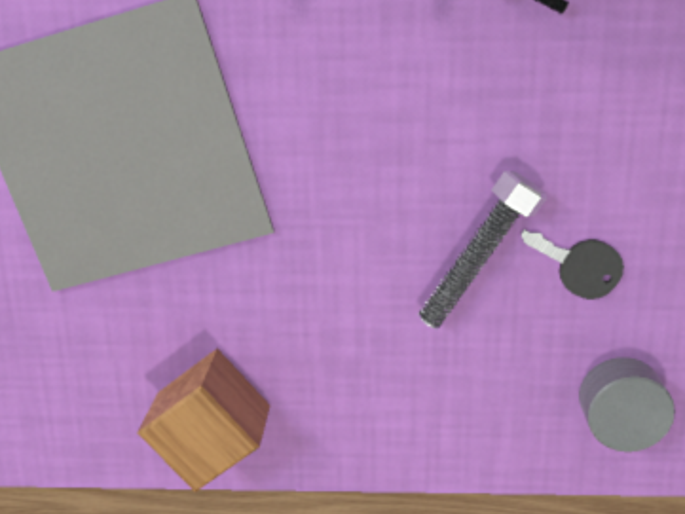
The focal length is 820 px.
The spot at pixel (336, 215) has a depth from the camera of thirty-six centimetres.
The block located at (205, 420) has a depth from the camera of thirty-five centimetres.
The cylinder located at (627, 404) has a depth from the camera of thirty-six centimetres.
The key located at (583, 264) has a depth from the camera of thirty-six centimetres.
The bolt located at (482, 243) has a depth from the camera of thirty-five centimetres.
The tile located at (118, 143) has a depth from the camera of thirty-five centimetres.
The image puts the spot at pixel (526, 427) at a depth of thirty-nine centimetres.
